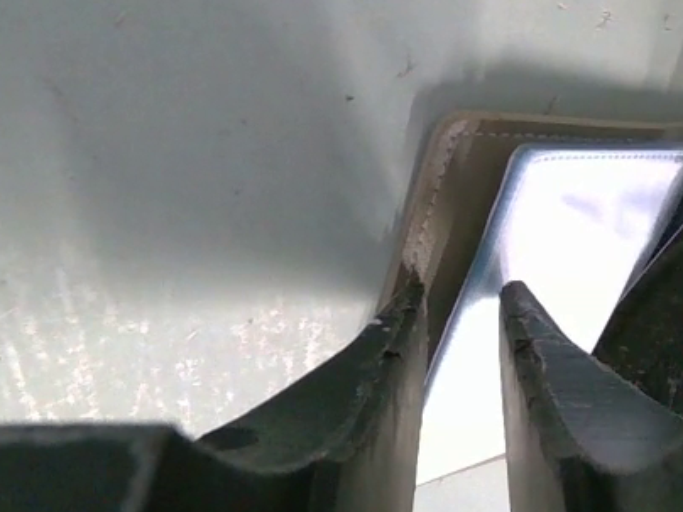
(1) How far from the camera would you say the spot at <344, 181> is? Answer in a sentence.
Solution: The depth is 13 cm.
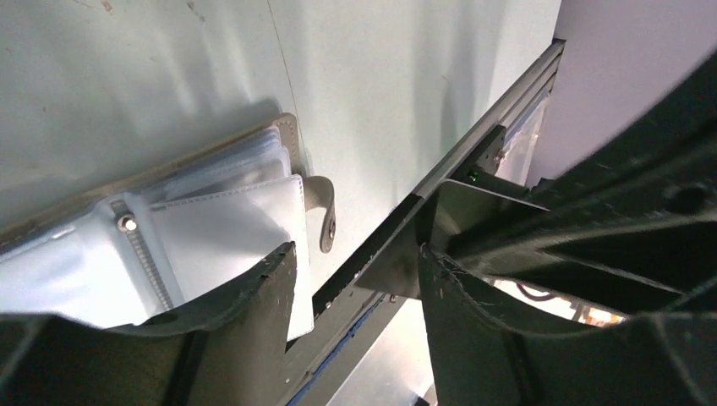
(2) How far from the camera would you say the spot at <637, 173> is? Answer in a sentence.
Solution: The depth is 11 cm.
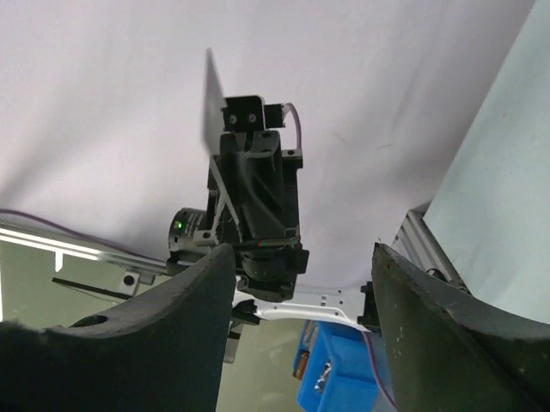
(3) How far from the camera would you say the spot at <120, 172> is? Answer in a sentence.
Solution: The depth is 80 cm.
